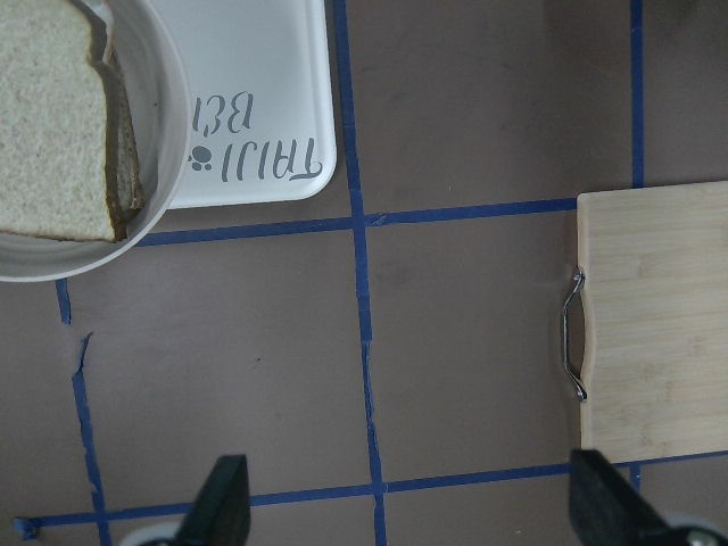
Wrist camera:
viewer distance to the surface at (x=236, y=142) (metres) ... 0.419
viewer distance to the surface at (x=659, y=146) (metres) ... 0.440
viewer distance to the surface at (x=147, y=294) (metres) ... 0.435
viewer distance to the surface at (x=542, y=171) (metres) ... 0.438
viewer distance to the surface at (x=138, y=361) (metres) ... 0.442
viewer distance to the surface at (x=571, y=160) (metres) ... 0.438
